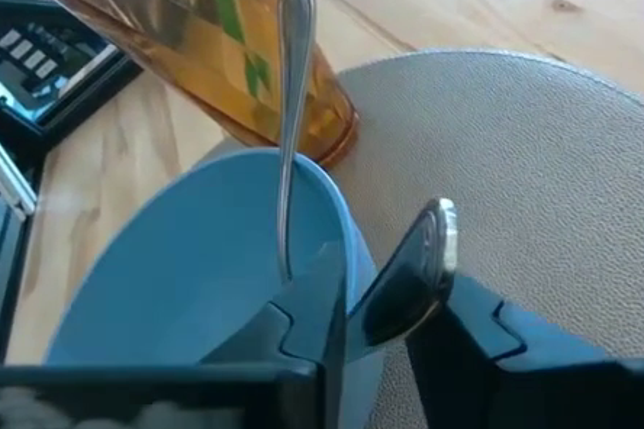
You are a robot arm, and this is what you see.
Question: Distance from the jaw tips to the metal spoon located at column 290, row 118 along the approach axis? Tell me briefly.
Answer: It's 82mm.

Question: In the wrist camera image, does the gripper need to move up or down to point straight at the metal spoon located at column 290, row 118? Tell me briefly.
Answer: Up, as the camera sees it.

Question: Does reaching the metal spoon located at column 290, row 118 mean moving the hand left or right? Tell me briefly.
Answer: The answer is left.

